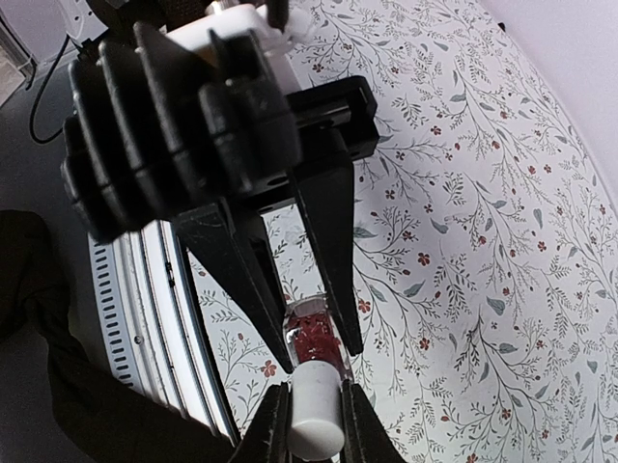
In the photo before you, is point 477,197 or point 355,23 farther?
point 355,23

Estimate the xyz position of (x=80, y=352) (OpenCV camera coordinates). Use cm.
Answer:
(-27.6, 14.8, 31.1)

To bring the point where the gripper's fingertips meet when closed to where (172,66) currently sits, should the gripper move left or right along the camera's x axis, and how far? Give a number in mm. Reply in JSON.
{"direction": "left", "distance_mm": 19}

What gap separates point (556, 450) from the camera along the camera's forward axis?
0.309 metres

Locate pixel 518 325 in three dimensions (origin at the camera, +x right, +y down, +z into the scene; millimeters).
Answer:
(278, 128, 367)

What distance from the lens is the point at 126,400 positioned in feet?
0.968

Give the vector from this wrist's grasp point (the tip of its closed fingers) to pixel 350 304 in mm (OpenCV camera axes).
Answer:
(13, -25, 25)

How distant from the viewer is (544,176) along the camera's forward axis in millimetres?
437

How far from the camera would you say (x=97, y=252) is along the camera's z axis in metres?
0.378

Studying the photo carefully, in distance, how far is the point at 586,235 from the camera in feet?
1.345

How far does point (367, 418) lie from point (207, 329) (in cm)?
32.4

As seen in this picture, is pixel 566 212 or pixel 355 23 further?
pixel 355 23

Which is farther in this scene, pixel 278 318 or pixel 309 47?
pixel 309 47

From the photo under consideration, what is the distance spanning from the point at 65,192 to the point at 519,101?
77.3 centimetres

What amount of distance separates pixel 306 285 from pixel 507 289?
269mm

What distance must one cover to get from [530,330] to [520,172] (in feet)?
0.787

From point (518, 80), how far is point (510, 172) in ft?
0.749

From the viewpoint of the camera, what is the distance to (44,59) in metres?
0.481

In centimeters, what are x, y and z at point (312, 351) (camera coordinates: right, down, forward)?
(0.1, 4.1, 10.5)

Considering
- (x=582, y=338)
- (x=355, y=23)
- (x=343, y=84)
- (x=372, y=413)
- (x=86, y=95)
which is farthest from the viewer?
(x=355, y=23)

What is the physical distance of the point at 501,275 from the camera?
0.387 metres

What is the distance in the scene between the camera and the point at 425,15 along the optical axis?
54.0 cm

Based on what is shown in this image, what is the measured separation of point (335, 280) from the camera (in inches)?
4.54

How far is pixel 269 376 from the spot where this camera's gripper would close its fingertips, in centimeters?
28.0

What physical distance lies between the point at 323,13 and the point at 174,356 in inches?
24.10

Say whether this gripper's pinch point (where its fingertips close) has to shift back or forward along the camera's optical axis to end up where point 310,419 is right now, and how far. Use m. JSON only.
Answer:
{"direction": "back", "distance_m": 0.023}

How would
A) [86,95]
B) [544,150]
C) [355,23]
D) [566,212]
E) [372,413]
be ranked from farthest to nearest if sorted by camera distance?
[355,23]
[544,150]
[566,212]
[372,413]
[86,95]
